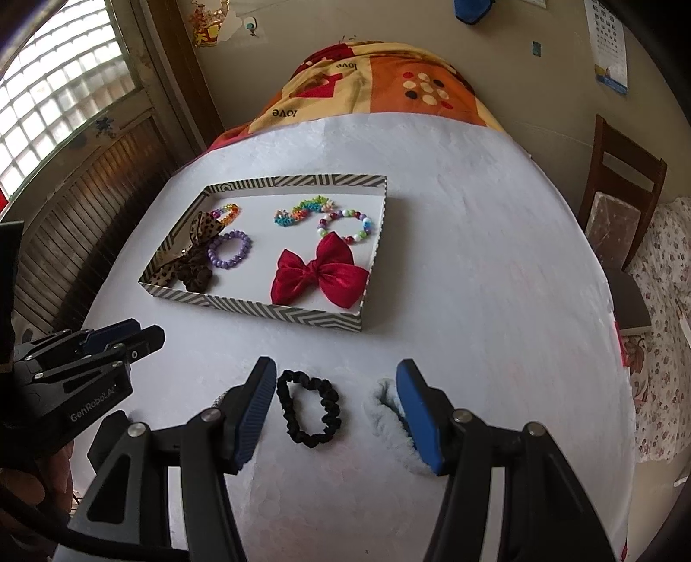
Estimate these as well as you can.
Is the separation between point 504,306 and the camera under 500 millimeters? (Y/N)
Y.
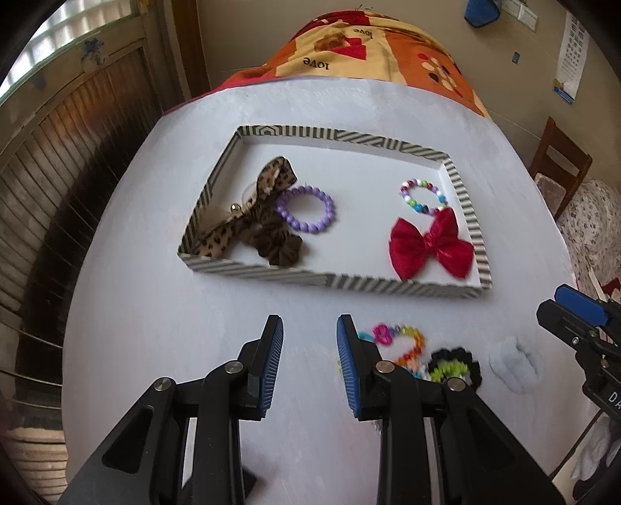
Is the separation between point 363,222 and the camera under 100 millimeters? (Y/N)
N.
